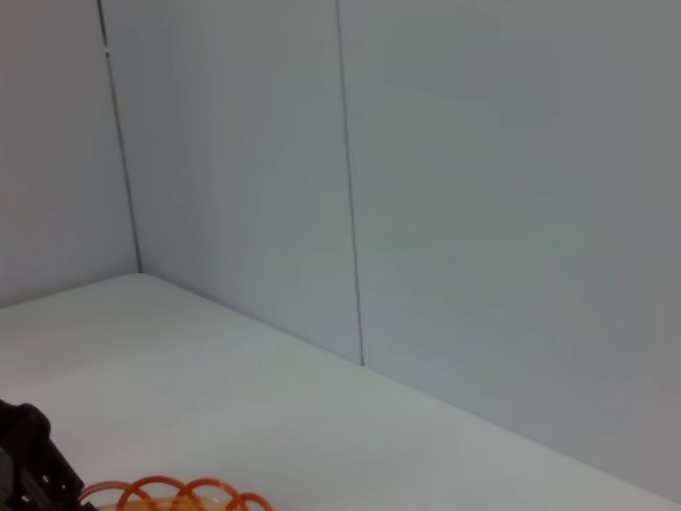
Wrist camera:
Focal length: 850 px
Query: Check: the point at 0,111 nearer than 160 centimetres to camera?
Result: Yes.
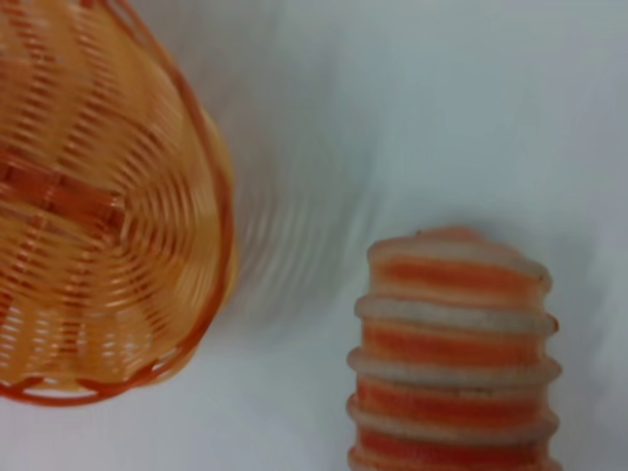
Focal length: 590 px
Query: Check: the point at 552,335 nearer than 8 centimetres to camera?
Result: No.
